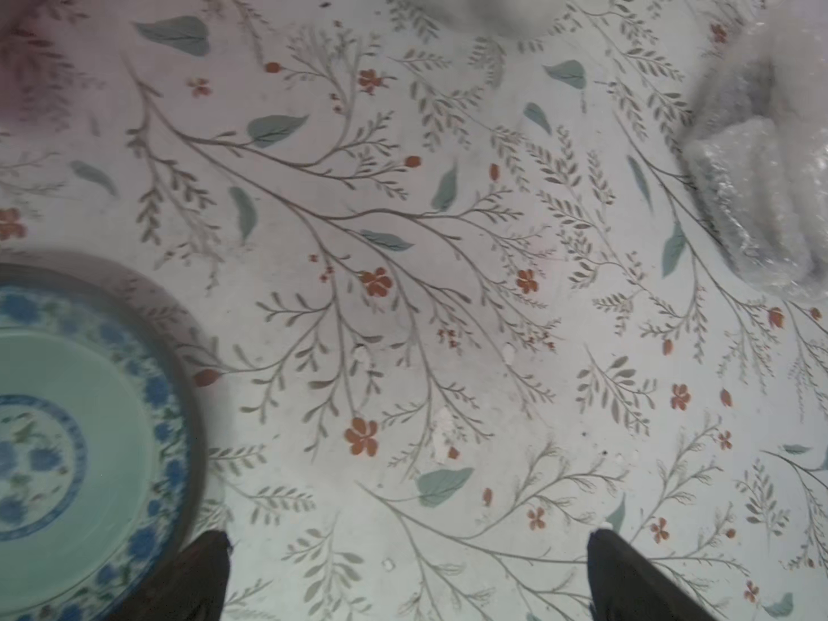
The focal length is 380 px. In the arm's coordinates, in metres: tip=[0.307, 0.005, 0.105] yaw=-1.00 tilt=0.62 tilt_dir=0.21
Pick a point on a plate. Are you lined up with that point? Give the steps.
Plate: at (54, 433)
Going straight down, the gripper lands at: (380, 465)
Error right in the picture ≈ -0.138 m
Error up in the picture ≈ 0.018 m
Picture right, in the arm's axes = (cos(yaw), sin(yaw)) = (cos(-1.00), sin(-1.00)) = (0.540, -0.841)
Picture up, in the arm's axes = (-sin(yaw), cos(yaw)) = (0.841, 0.540)
Move = error right × picture right + error up × picture up = -0.138 × (0.540, -0.841) + 0.018 × (0.841, 0.540) = (-0.059, 0.126) m
New position = tip + move = (0.307, 0.005) + (-0.059, 0.126) = (0.248, 0.131) m
Distance to move = √((-0.059)² + 0.126²) = 0.139 m
Lined up (within 0.02 m)? 0.139 ≥ 0.02, so no
